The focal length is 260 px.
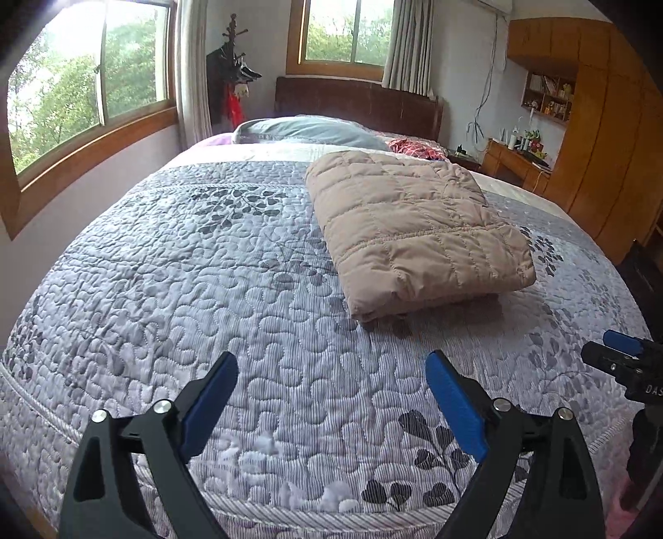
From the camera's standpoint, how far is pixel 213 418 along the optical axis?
0.255ft

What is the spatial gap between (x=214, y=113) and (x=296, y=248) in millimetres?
2170

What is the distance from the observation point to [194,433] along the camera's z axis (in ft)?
0.208

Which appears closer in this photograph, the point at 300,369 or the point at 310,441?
the point at 310,441

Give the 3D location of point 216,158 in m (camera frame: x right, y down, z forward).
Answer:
(-0.314, -0.339, 0.586)

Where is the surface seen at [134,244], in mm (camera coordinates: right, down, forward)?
(-305, -58, 304)

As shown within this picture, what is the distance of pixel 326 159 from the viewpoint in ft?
1.200

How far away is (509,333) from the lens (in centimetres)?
24.5

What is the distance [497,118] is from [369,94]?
1603mm

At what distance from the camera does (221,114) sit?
1739mm

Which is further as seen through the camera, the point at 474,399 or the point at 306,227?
the point at 306,227

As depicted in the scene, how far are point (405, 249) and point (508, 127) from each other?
3379mm

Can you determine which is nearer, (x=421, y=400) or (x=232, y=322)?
(x=421, y=400)

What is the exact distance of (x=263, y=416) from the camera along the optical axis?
0.175 m

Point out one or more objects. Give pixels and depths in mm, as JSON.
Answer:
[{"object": "beige quilted jacket", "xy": [419, 232], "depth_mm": 240}, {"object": "grey leaf-patterned bedspread", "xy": [207, 290], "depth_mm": 259}, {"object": "headboard", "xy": [356, 104], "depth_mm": 2159}]

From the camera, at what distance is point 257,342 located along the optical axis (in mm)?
220

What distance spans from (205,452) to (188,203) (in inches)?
15.88

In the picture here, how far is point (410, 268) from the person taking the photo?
219 millimetres
